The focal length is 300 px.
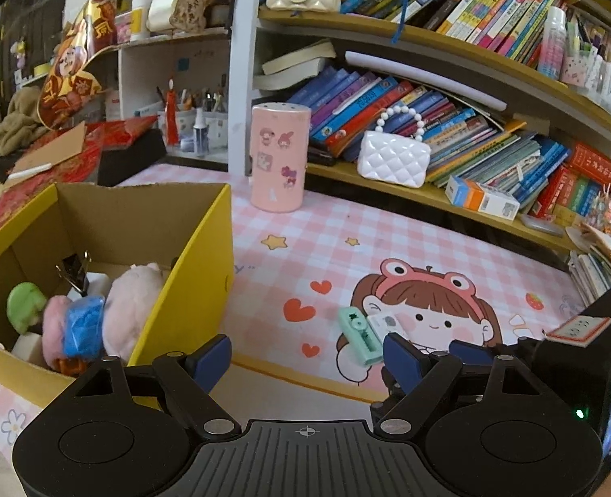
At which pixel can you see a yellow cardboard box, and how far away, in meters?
(194,270), 0.199 meters

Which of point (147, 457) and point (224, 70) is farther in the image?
point (224, 70)

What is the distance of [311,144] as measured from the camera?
56.9 centimetres

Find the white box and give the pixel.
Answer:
(388,326)

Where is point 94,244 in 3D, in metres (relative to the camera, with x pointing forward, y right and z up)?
(0.312, -0.265, 0.008)

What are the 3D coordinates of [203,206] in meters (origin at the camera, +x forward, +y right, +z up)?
(0.280, -0.099, 0.041)

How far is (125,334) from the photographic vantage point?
0.606 feet

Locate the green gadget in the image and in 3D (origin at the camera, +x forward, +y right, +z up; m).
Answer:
(357,334), at (0.272, 0.049, -0.081)

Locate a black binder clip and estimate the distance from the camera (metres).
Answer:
(75,270), 0.233 metres

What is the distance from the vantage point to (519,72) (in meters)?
0.329

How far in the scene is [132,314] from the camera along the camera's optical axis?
192 millimetres

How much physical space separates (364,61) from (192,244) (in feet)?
1.446

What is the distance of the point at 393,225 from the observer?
0.480m

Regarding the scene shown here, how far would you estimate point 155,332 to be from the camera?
13.8 cm

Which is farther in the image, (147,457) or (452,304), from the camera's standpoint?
(452,304)

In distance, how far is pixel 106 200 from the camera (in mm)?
277

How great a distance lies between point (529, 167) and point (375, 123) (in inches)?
12.75

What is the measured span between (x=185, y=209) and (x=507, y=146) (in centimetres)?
55.6

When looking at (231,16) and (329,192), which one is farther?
(329,192)

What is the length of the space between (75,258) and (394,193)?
0.494m

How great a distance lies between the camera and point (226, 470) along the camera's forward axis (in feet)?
0.144

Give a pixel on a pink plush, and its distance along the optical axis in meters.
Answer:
(126,306), 0.194 meters

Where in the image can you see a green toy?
(25, 306)
